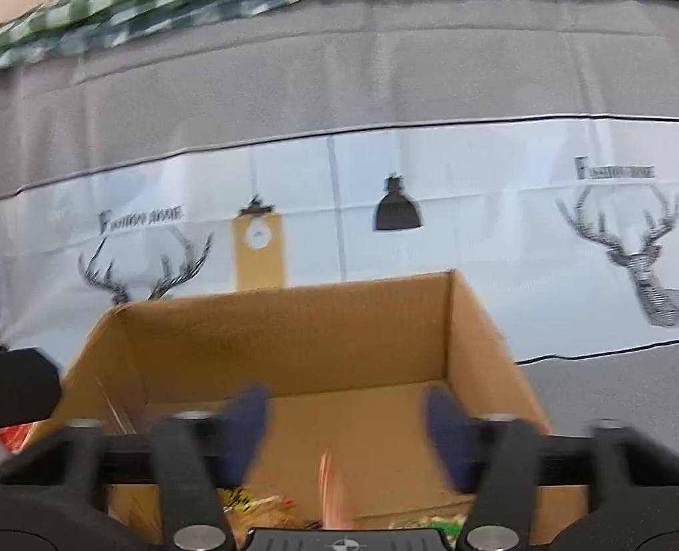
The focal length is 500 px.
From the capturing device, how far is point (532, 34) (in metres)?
0.559

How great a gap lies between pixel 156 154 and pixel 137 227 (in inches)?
3.77

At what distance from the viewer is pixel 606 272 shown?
1.760 feet

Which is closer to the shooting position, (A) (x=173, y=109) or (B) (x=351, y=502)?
(B) (x=351, y=502)

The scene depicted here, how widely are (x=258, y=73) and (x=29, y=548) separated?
1.951ft

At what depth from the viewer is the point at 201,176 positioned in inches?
23.23

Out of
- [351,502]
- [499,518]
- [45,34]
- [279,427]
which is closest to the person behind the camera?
[499,518]

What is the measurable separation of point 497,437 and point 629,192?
59.7 centimetres

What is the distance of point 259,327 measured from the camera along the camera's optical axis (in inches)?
15.16

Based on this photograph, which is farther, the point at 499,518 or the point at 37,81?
the point at 37,81

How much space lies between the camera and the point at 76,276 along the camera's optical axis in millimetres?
592

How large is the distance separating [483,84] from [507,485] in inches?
23.12

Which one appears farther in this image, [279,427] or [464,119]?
[464,119]

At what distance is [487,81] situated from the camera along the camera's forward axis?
22.32 inches

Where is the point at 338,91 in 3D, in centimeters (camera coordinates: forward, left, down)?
(57.2, 0.1, -22.2)

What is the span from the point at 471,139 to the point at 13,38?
622 mm

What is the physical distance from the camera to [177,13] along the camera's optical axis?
1.765 ft

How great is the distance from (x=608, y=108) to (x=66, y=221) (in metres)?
0.738

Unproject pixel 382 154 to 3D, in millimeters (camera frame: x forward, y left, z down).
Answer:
(581, -51, -145)

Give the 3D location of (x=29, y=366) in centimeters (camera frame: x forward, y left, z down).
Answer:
(11.4, 8.4, 2.4)

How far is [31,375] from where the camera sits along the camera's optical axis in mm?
113

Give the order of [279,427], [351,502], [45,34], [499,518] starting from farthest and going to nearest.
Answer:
[45,34] > [279,427] > [351,502] > [499,518]

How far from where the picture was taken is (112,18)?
0.524 meters
